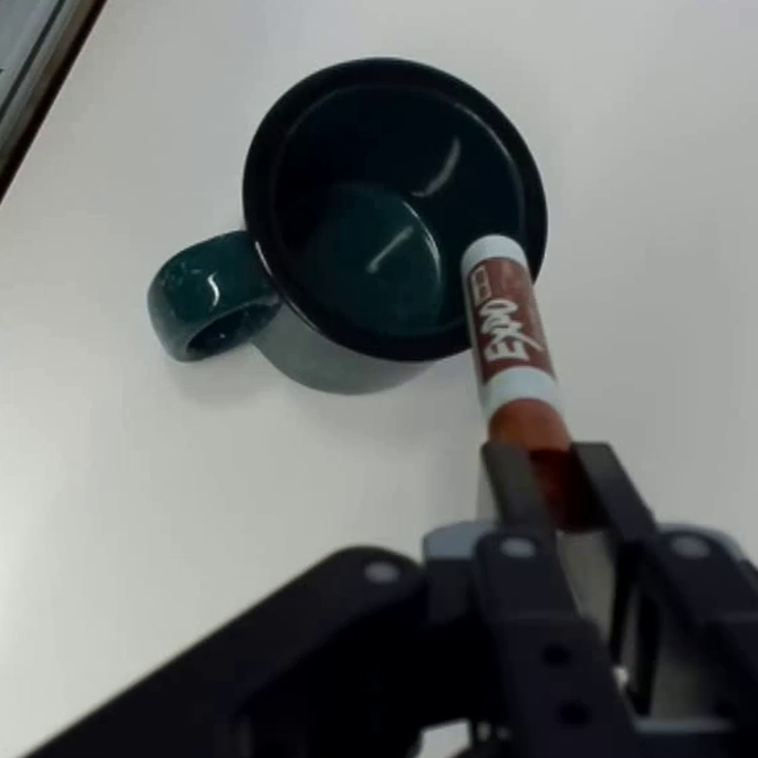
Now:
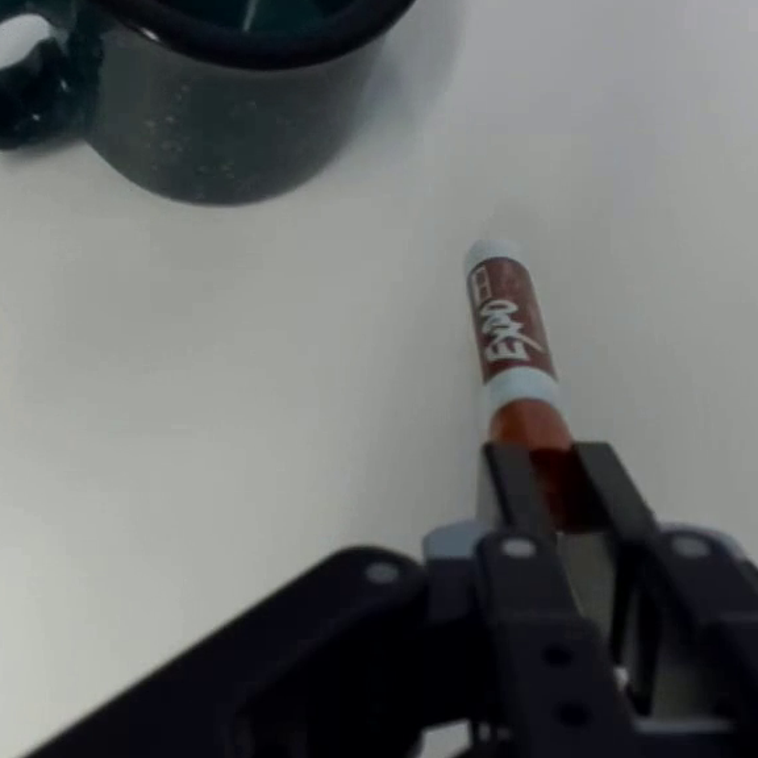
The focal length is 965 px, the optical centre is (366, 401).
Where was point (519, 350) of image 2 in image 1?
moved
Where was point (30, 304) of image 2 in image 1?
[210, 477]
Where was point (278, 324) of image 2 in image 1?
[395, 493]
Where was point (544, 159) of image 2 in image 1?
[611, 354]
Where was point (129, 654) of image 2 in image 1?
hidden
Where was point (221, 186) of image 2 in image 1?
[360, 391]
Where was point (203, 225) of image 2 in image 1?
[340, 412]
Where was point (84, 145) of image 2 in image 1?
[252, 346]
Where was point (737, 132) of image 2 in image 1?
out of view
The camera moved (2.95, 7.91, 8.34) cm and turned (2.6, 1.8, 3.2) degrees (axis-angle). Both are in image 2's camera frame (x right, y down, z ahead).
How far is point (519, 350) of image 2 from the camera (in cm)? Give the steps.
Same point in image 1: it moved, so can't triangulate
Depth ≈ 20.7 cm
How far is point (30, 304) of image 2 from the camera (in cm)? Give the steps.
Same point in image 1: (210, 477)
Lens distortion: small
Without the rotation = (210, 477) rotated by (-2.6, -1.8, -3.2) degrees = (184, 531)
Disparity in y = 531 − 304 = 227 px
Pixels from centre = 531 − 401 = 130 px
Depth = (focal length × move down − pixels from centre × move ahead) / disparity = (965 × 7.91 − 130 × 8.34) / 227 = (7633.15 − 1084.2) / 227 = 6548.95 / 227 = 28.8 cm
